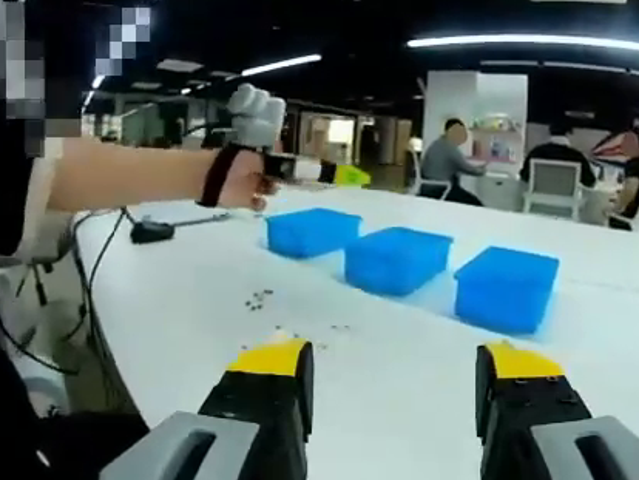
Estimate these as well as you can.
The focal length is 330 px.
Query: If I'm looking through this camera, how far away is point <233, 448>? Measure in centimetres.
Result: roughly 5.8 cm
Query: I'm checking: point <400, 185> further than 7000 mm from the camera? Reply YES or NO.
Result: NO
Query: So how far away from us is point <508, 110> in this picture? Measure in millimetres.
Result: roughly 3336 mm
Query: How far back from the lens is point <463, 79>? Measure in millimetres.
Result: roughly 3725 mm
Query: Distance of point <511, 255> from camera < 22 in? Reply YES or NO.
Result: YES
